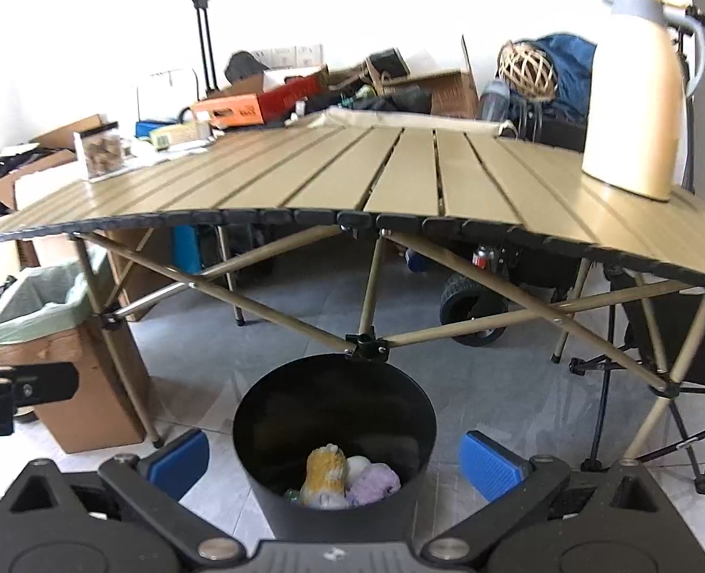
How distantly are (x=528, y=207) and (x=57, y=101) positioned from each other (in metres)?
2.035

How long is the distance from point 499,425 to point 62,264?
38.31 inches

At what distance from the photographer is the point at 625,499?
65 mm

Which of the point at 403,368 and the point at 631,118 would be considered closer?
the point at 631,118

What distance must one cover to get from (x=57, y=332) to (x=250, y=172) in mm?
416

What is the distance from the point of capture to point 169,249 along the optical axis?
3.795 feet

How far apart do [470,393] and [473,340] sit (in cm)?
16.1

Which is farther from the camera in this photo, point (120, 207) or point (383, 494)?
point (383, 494)

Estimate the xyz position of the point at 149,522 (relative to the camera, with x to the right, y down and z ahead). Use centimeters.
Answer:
(-3.7, 4.2, 5.4)

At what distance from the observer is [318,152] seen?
50.6 centimetres

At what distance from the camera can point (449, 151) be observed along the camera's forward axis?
525 mm

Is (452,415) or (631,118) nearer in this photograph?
(631,118)

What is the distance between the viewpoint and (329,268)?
4.238ft

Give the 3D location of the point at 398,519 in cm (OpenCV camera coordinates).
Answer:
(5.2, 24.7, 36.4)

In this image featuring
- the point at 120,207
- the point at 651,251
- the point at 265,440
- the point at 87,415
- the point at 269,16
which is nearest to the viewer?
the point at 651,251

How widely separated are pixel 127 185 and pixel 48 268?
0.411m

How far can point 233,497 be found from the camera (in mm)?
580

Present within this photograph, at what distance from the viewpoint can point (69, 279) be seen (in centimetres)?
67.2

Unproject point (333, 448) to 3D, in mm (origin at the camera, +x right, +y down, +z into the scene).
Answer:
(-27, 230, 523)

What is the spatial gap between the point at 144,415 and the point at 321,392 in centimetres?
37.4

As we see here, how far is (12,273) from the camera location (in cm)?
106.7

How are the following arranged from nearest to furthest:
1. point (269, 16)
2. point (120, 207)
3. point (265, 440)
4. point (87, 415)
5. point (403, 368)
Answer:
point (120, 207) → point (265, 440) → point (87, 415) → point (403, 368) → point (269, 16)

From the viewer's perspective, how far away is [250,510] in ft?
1.835
